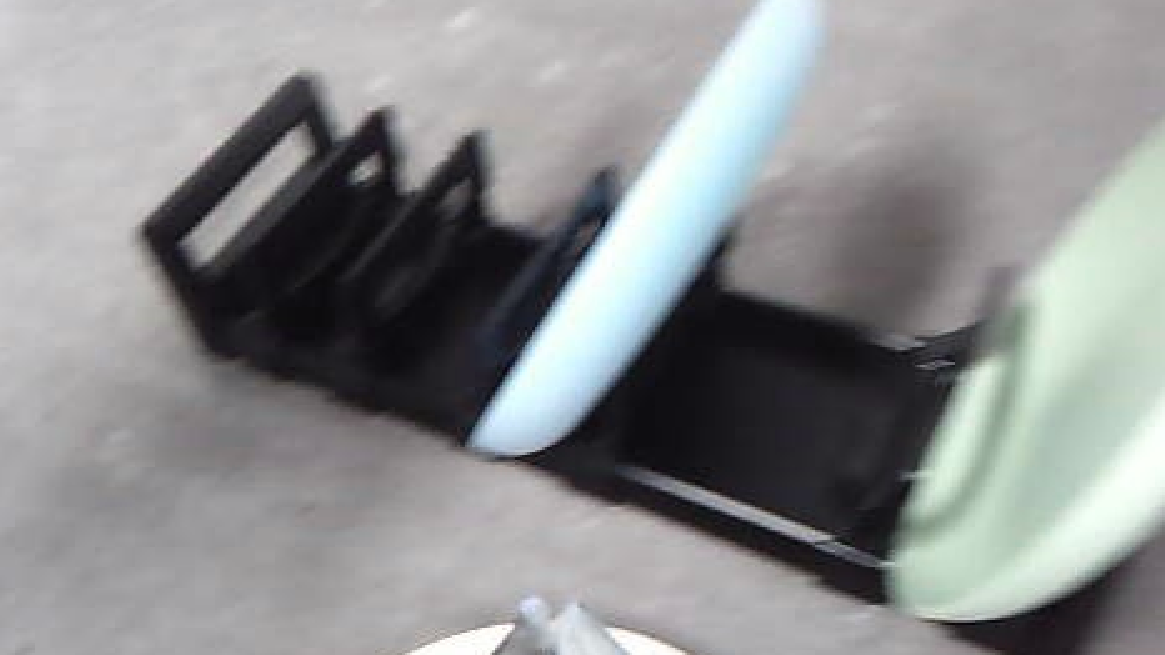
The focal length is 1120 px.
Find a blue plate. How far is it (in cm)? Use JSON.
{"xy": [673, 203], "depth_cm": 31.6}
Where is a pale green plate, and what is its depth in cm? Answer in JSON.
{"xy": [1136, 353], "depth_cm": 35.9}
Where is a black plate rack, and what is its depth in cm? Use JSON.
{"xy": [313, 241], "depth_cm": 52.0}
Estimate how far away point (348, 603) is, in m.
0.448
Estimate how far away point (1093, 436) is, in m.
0.350
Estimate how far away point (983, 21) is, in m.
0.615
